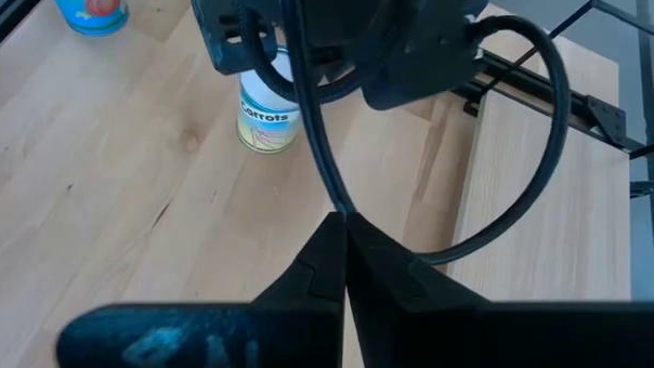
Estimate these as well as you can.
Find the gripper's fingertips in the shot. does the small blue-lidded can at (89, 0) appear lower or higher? Higher
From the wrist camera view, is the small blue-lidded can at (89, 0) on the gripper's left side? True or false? True
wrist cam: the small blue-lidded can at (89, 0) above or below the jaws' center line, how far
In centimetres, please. up: 9.3
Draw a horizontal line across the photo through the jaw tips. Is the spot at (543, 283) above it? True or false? False
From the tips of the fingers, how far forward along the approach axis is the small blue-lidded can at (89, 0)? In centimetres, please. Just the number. 28.7
